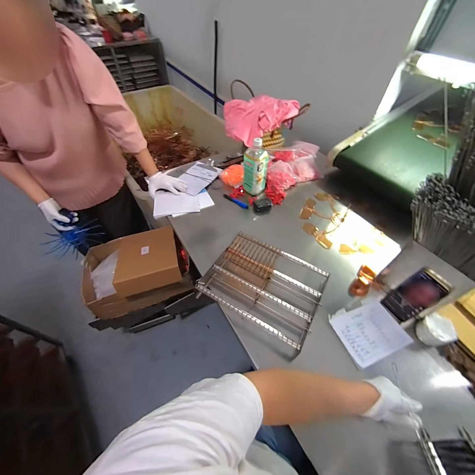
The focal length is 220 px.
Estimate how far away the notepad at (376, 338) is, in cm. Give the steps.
Edge pixels: (340, 310), (374, 363)
True span ≈ 17.0 cm
Span in pixels = √((374 − 340)² + (363 − 310)²) = 63 px
Distance = focal length × true span / span in pixels = 220 × 17.0 / 63 = 59.4 cm
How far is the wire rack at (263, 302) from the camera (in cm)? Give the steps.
Edge pixels: (214, 261), (308, 333)
True span ≈ 34.2 cm
Span in pixels = √((308 − 214)² + (333 − 261)²) = 118 px
Distance = focal length × true span / span in pixels = 220 × 34.2 / 118 = 63.8 cm
